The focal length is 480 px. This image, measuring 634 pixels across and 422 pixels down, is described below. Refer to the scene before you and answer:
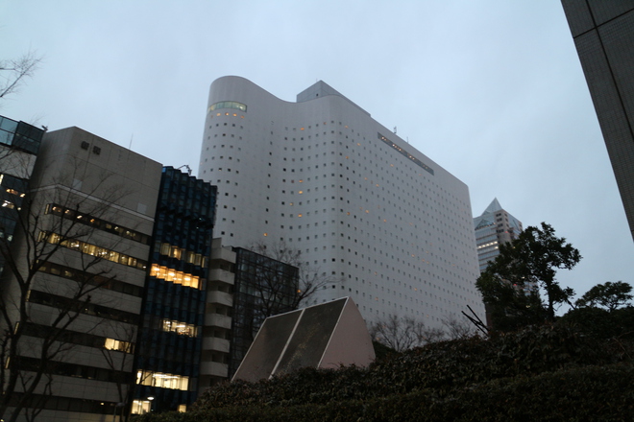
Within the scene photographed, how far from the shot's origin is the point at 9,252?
11852 millimetres

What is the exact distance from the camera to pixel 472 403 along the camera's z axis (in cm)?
781

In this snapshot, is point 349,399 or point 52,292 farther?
point 52,292

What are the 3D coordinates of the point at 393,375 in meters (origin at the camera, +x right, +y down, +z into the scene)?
(1.69, 3.64, 10.67)

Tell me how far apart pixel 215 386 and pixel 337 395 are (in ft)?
19.5

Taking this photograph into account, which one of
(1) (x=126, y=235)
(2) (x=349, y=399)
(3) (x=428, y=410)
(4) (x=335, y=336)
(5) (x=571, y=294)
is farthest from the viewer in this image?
(1) (x=126, y=235)

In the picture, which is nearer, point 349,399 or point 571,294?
point 349,399

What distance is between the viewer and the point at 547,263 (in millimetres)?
28891

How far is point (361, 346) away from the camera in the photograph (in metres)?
15.4

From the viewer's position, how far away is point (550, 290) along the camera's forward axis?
92.8 ft

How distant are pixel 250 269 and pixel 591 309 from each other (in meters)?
43.4

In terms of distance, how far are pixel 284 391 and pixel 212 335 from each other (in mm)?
44714

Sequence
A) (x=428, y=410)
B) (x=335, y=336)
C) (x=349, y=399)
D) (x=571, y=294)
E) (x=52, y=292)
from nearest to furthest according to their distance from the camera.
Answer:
(x=428, y=410) < (x=349, y=399) < (x=335, y=336) < (x=571, y=294) < (x=52, y=292)

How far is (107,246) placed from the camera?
46.4 metres

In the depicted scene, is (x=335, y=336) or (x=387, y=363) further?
(x=335, y=336)

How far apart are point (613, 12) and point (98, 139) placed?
47119 millimetres

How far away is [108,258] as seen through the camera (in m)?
43.5

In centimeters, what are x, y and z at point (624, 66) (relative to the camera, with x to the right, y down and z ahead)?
(726, -341, 1138)

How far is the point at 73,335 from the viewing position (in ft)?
135

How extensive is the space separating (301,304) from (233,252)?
19146mm

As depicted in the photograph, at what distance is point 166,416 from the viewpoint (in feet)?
46.1

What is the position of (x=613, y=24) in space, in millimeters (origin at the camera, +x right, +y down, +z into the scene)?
(7266, -4581, 11828)

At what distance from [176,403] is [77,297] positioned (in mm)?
39092
